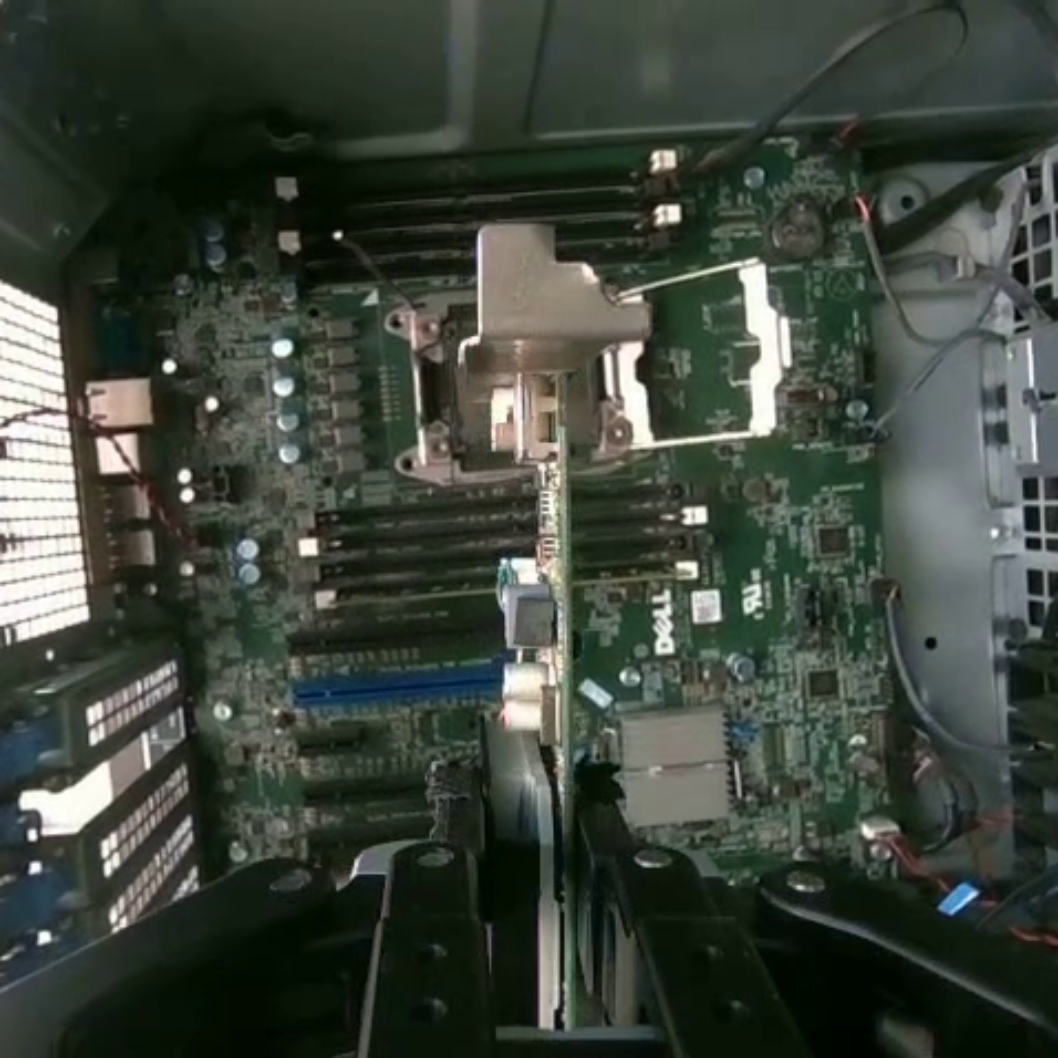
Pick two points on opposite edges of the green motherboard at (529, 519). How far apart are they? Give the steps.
Actual size ≈ 27.6 cm
Opposite edges: (182, 538), (876, 502)
Size in pixels = √((876 − 182)² + (538 − 502)²) = 695 px
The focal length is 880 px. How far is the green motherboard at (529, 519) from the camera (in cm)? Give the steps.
Distance = focal length × actual size / size in pixels = 880 × 27.6 / 695 = 34.9 cm
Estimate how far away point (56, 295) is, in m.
0.307
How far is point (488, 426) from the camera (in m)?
0.346
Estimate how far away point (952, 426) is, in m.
0.367
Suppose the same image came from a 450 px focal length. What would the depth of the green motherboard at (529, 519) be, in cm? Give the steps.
Distance = focal length × actual size / size in pixels = 450 × 27.6 / 695 = 17.9 cm
